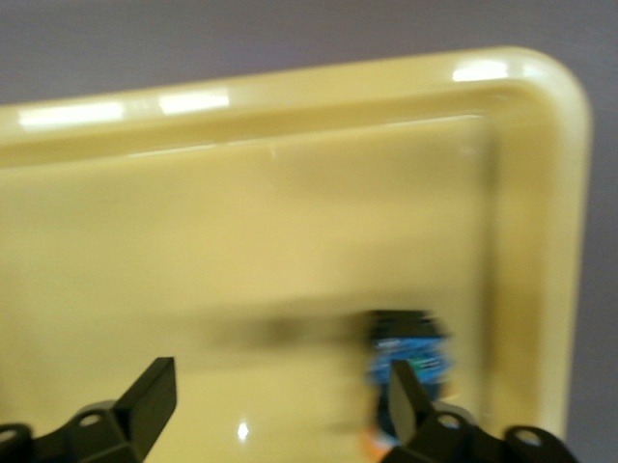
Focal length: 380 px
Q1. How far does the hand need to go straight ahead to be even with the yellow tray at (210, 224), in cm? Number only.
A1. 3.3

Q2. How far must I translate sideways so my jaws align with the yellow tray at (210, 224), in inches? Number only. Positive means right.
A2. -1.6

